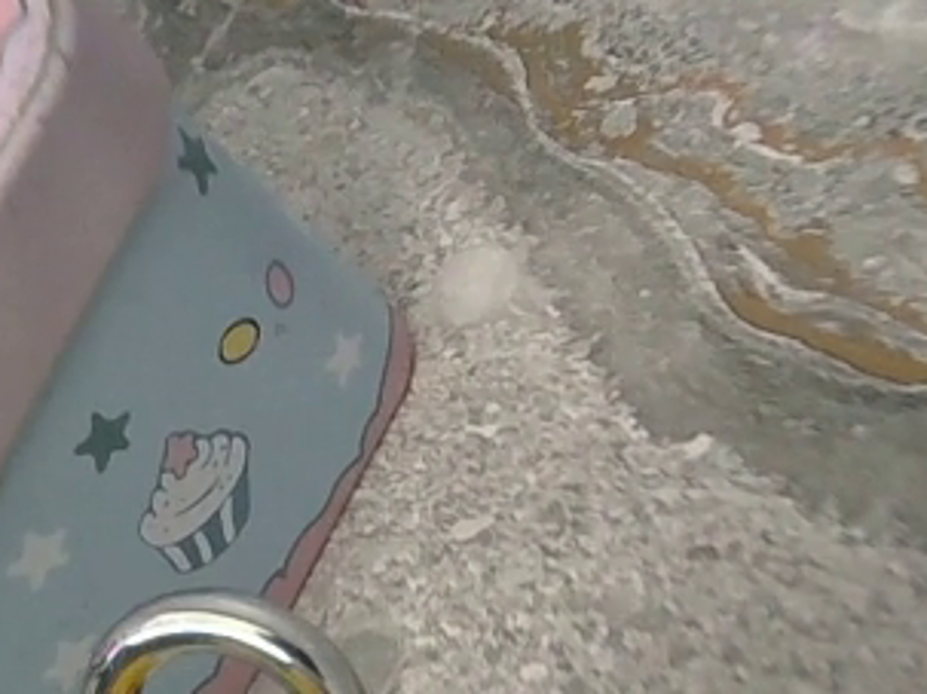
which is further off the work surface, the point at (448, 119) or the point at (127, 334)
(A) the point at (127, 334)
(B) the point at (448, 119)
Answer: A
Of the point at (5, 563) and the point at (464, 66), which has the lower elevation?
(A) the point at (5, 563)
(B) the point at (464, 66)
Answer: B
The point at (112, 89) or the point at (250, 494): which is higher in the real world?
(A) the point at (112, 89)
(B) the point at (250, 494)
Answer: A
